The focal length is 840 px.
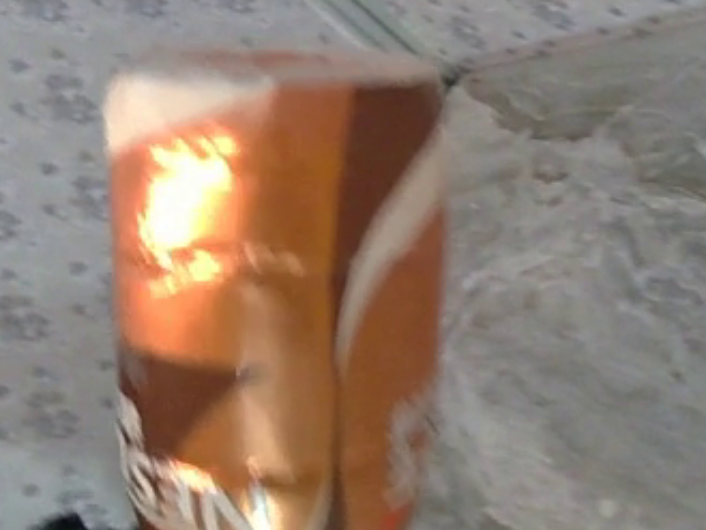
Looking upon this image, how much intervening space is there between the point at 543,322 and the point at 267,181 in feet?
1.536

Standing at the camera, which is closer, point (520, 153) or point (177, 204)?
point (177, 204)

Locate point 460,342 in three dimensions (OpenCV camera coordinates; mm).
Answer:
(79, 56, 619)

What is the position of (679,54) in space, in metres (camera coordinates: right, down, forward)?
(0.240, -0.155, 0.599)

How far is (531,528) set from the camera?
0.486 meters

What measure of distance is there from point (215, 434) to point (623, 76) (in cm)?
58.1

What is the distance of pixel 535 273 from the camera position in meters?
0.594

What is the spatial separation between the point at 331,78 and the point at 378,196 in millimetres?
19

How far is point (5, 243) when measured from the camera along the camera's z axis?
0.689 meters

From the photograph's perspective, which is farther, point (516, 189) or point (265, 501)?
point (516, 189)

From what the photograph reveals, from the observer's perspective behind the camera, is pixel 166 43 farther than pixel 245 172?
Yes

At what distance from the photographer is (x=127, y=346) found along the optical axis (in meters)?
0.137

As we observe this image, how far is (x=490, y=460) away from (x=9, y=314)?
16.09 inches

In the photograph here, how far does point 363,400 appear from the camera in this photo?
13.7 cm

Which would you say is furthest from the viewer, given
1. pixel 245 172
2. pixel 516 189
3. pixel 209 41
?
pixel 209 41

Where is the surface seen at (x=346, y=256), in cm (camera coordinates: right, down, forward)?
(-0.1, -0.1, 12.6)

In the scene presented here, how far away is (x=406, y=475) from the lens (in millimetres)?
152

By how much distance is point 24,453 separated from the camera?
708 mm

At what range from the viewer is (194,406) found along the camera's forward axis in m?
0.133

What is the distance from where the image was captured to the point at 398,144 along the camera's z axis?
0.417ft

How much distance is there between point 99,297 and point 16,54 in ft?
0.700

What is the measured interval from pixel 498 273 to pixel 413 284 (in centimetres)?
50.0

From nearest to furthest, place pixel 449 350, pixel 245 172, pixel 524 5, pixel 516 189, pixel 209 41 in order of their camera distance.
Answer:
1. pixel 245 172
2. pixel 449 350
3. pixel 516 189
4. pixel 524 5
5. pixel 209 41
